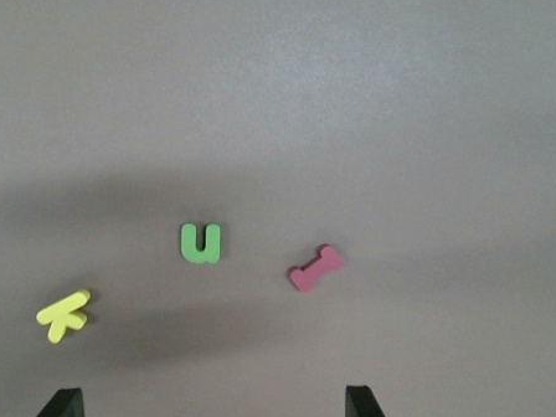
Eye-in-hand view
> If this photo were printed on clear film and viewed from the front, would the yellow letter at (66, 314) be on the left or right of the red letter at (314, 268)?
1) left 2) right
1
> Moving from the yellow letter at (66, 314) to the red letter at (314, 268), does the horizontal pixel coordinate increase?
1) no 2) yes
2
